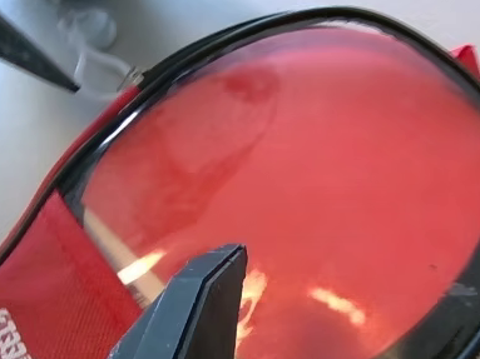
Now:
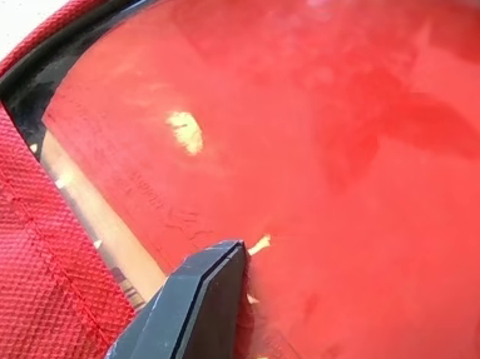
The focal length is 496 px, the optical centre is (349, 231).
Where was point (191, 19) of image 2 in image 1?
[163, 114]
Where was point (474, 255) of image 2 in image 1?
[374, 246]
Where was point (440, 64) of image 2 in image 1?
[342, 115]
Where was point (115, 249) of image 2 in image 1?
[126, 275]
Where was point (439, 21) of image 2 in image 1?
[340, 84]
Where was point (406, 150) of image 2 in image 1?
[321, 180]
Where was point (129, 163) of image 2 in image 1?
[130, 217]
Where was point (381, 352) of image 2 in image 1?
[311, 320]
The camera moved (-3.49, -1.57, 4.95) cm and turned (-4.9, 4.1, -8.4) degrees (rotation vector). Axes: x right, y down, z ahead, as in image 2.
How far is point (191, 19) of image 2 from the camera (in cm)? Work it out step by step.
Same point in image 1: (163, 114)
Lens distortion: small
Corrected for the turn = (163, 114) rotated by (4.9, -4.1, 8.4) degrees = (139, 34)
Shift in x = 139 - 191 = -52 px
Pixels from centre = 139 - 349 = -210 px
Depth = (focal length · move right - pixels from centre · move ahead) / shift = (496 · (-3.49) - (-210) · 4.95) / (-52) = (-1731.04 - (-1039.5)) / (-52) = -691.54 / (-52) = 13.3 cm
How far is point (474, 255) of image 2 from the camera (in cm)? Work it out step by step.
Same point in image 1: (374, 246)
Lens distortion: small
Corrected for the turn = (374, 246) rotated by (4.9, -4.1, 8.4) degrees = (339, 205)
Shift in x = 339 - 474 = -135 px
Pixels from centre = 339 - 349 = -10 px
Depth = (focal length · move right - pixels from centre · move ahead) / shift = (496 · (-3.49) - (-10) · 4.95) / (-135) = (-1731.04 - (-49.5)) / (-135) = -1681.54 / (-135) = 12.5 cm
